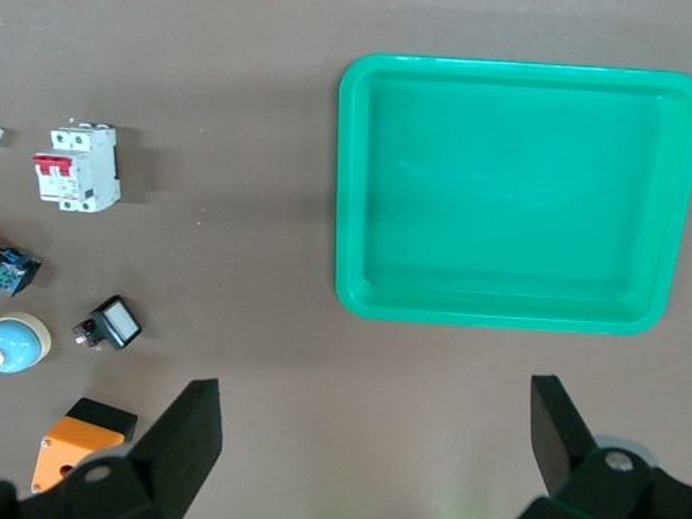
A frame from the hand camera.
Input: Which way should a virtual pan shift the view, right or left, so that the white breaker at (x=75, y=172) drifts toward the centre?
Output: left
Input: If you rescaled a life-size picture of the green tray at (x=514, y=192) to the real size of the white breaker, would it get bigger?
Output: no
Input: When resizing the outline of the green tray at (x=514, y=192) to match the white breaker, would a scale factor below 1 be an error?
Output: no
